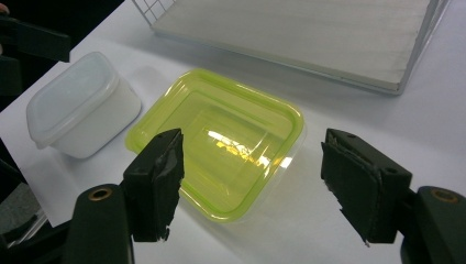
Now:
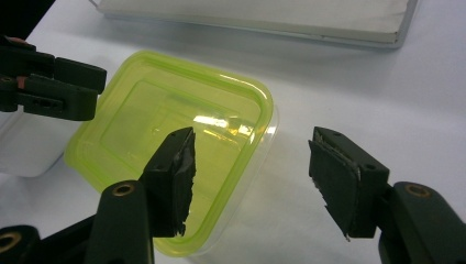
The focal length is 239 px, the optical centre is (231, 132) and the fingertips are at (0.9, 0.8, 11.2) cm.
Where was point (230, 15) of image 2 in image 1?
[269, 51]
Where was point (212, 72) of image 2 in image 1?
[255, 91]
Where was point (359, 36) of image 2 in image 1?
[370, 82]
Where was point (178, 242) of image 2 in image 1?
[220, 212]
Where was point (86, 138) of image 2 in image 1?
[144, 128]
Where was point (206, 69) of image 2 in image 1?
[250, 89]
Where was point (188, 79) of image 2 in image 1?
[235, 96]
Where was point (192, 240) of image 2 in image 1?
[232, 212]
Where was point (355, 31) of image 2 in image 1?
[367, 78]
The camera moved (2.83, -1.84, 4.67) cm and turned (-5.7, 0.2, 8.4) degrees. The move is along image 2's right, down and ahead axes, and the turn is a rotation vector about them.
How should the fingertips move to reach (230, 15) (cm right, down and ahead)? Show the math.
Match in image 1: (269, 51)
Lens distortion: small
Corrected for the turn = (269, 51) rotated by (5.7, -0.2, -8.4) degrees = (255, 19)
Shift in x = 255 - 230 = 25 px
Pixels from centre = 255 - 231 = 24 px
Depth = (focal length * move right - pixels from centre * move ahead) / shift = (239 * 2.83 - 24 * 4.67) / 25 = (676.37 - 112.08) / 25 = 564.29 / 25 = 22.6 cm
Right of the camera = (x - centre x) * depth / focal length = (230 - 231) * 22.6 / 239 = -0.1 cm
Down from the camera = (y - centre y) * depth / focal length = (15 - 132) * 22.6 / 239 = -11.1 cm
From the fingertips = (right, down, depth) - fingertips = (-0.1, -11.1, 22.6) - (0.9, 0.8, 11.2) = (-1.0, -11.9, 11.4) cm
Would the fingertips close on that exact spot? no
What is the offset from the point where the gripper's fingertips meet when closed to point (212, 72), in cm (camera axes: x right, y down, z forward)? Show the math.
Match in image 1: (255, 91)
Lens distortion: small
Corrected for the turn = (255, 91) rotated by (5.7, -0.2, -8.4) degrees = (247, 63)
Shift in x = 247 - 212 = 35 px
Pixels from centre = 247 - 231 = 16 px
Depth = (focal length * move right - pixels from centre * move ahead) / shift = (239 * 2.83 - 16 * 4.67) / 35 = (676.37 - 74.72) / 35 = 601.65 / 35 = 17.2 cm
Right of the camera = (x - centre x) * depth / focal length = (212 - 231) * 17.2 / 239 = -1.4 cm
Down from the camera = (y - centre y) * depth / focal length = (72 - 132) * 17.2 / 239 = -4.3 cm
From the fingertips = (right, down, depth) - fingertips = (-1.4, -4.3, 17.2) - (0.9, 0.8, 11.2) = (-2.3, -5.1, 6.0) cm
Would the fingertips close on that exact spot? no
